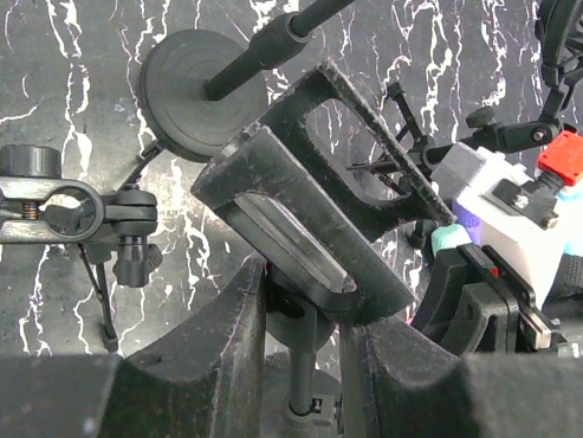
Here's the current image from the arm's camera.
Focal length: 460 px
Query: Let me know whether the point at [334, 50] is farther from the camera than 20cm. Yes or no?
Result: yes
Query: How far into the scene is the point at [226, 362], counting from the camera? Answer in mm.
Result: 72mm
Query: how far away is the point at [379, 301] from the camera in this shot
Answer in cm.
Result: 10.4cm
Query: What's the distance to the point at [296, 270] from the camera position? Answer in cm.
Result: 10.8cm
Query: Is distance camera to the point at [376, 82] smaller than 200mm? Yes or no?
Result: no
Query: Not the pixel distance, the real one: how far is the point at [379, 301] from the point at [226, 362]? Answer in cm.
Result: 4.3cm
